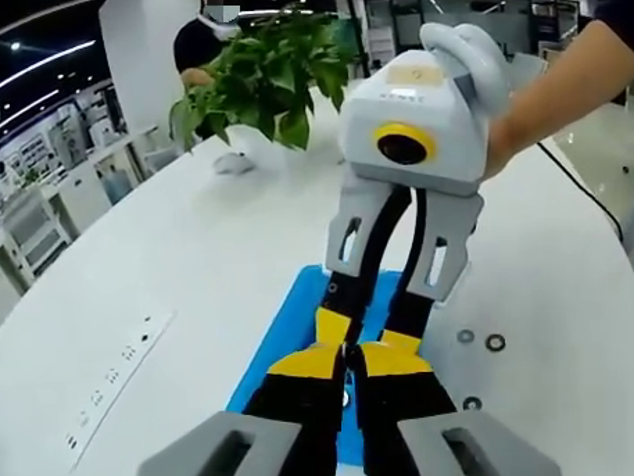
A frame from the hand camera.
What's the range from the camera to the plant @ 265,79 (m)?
0.429 m
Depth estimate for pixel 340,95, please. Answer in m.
0.558 m
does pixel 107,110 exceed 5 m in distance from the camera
no
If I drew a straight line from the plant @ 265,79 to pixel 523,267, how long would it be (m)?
0.465 m
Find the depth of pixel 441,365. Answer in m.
0.220 m
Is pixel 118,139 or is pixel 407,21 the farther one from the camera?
pixel 407,21
